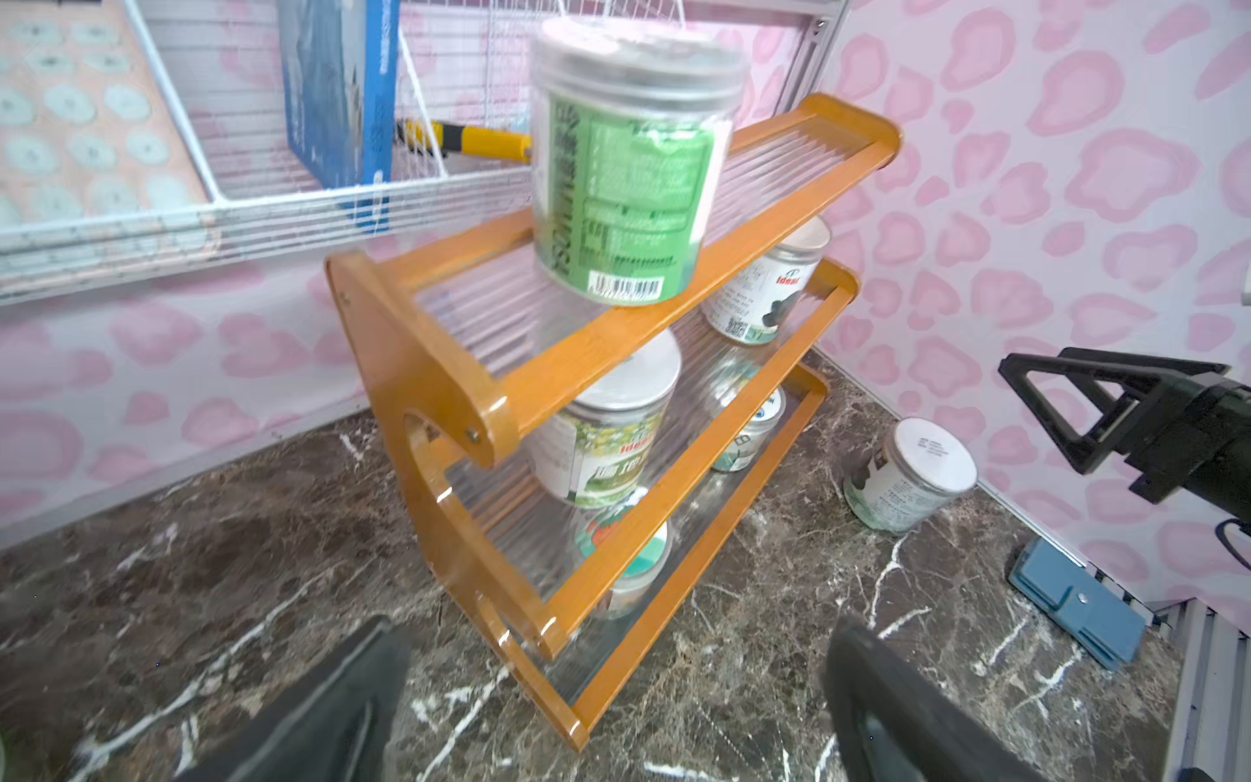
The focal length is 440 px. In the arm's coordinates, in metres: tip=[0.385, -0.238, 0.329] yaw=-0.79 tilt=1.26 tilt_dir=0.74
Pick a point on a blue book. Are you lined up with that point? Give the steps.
Blue book: at (341, 36)
Spot straight below the gripper: below the picture
Gap right in the picture ≈ -0.143 m
Gap up in the picture ≈ 0.242 m
Picture right, in the arm's axes = (cos(yaw), sin(yaw)) = (cos(-0.79), sin(-0.79)) = (0.704, -0.710)
Picture up, in the arm's axes = (-sin(yaw), cos(yaw)) = (0.710, 0.704)
Move = gap right × picture right + gap up × picture up = -0.143 × (0.704, -0.710) + 0.242 × (0.710, 0.704) = (0.071, 0.272) m
New position = tip + move = (0.385, -0.238) + (0.071, 0.272) = (0.456, 0.034) m
Length of the move = √(0.071² + 0.272²) = 0.281 m
Lined up (within 0.02 m)? 0.281 ≥ 0.02, so no
